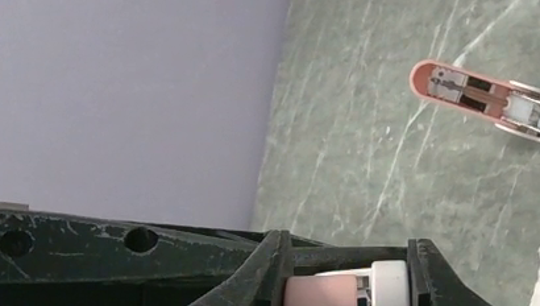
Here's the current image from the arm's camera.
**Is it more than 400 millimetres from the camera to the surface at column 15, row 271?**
no

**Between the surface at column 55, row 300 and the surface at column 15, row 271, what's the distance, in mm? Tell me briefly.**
Roughly 16 millimetres.

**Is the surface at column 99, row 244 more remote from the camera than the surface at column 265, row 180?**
no

